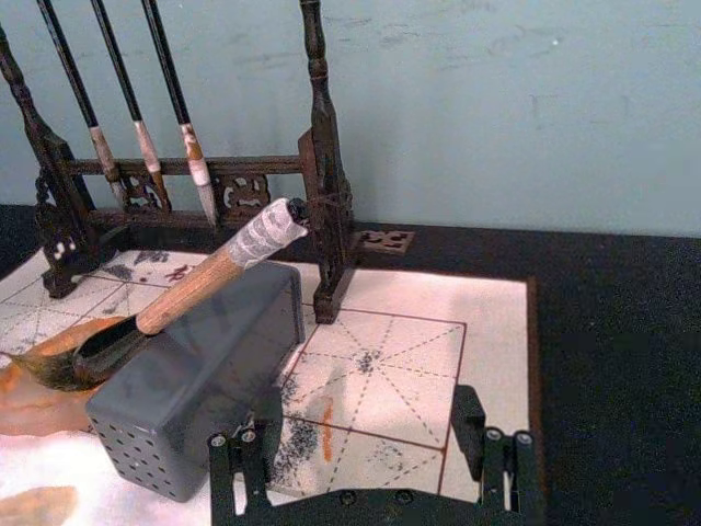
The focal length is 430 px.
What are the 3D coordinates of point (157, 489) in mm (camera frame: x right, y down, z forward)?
(-91, 108, 204)

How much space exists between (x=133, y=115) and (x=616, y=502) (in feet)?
1.21

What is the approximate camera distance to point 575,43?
0.31 m

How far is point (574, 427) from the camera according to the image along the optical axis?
0.22 metres

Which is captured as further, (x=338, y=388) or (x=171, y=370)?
(x=338, y=388)

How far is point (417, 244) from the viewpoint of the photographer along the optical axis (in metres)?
0.39

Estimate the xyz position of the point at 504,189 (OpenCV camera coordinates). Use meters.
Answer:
(0.141, -0.067, 0.386)

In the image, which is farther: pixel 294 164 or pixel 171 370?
pixel 294 164

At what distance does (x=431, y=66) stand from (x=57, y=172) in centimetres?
32.6

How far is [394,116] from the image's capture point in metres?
0.38

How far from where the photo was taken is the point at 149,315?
0.22 meters

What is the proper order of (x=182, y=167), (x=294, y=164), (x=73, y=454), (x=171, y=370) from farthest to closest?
(x=182, y=167), (x=294, y=164), (x=73, y=454), (x=171, y=370)

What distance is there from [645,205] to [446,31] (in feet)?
0.71

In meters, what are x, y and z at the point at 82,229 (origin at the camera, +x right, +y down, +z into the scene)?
(-0.243, -0.031, 0.393)

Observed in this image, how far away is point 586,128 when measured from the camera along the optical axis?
33.9 cm

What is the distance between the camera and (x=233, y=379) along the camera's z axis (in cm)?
22.5

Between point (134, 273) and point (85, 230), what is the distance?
0.06m

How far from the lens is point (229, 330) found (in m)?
0.23

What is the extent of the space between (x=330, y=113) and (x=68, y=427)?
250mm

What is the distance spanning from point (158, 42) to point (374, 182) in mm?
219

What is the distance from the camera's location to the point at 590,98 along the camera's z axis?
1.073 feet

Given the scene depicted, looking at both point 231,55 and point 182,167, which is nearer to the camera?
point 182,167

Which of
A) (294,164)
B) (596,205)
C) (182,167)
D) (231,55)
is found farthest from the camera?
(231,55)
